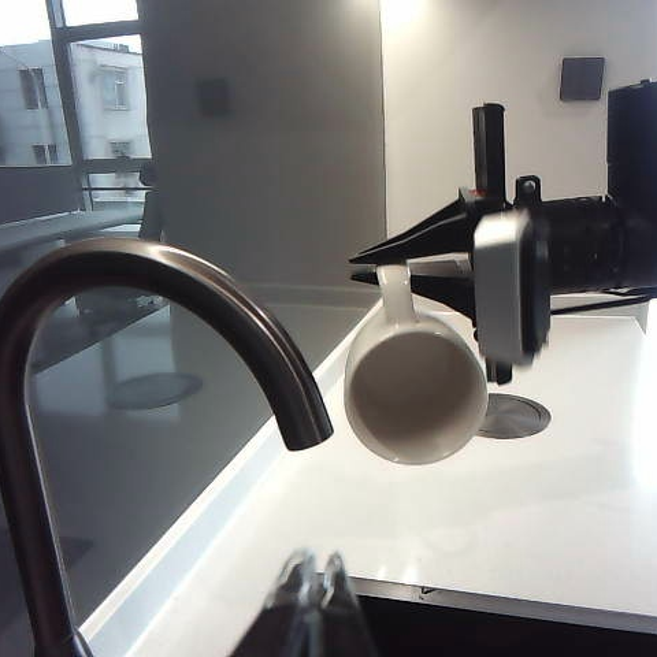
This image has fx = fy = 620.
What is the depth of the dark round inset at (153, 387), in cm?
65.5
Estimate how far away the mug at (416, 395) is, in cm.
39.6
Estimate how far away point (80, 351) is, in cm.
54.1
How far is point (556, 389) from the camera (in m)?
1.116
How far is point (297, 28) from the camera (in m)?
0.991
